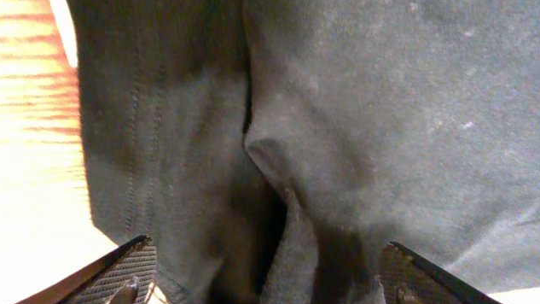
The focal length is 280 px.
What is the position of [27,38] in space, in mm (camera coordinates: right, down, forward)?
(-75, -35, 85)

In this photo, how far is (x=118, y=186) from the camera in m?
0.117

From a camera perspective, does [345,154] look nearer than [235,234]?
Yes

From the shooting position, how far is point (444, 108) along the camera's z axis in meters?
0.107

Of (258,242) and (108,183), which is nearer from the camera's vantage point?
(108,183)

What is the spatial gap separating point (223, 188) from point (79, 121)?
2.37 inches

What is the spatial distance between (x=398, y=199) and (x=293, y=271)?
0.208 feet

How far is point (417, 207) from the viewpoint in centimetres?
13.0

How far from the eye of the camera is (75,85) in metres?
0.094

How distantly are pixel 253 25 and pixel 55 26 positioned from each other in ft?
0.199

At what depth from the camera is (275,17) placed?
0.285 ft

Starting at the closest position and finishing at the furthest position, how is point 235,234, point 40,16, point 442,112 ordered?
point 40,16
point 442,112
point 235,234

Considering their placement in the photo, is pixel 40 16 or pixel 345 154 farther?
pixel 345 154

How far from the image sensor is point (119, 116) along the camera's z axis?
0.100 meters

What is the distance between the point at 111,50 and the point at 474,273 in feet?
0.712

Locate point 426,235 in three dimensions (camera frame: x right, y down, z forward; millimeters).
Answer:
(79, 42, 139)

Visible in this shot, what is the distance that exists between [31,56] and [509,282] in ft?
0.874

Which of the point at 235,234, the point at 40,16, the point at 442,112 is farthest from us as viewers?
the point at 235,234

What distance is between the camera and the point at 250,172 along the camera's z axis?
0.390 ft

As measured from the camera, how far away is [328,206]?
0.128m

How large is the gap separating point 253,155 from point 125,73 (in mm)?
54

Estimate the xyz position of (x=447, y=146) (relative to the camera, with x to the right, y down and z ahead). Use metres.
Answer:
(0.074, -0.002, 0.115)

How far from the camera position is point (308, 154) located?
0.376 feet
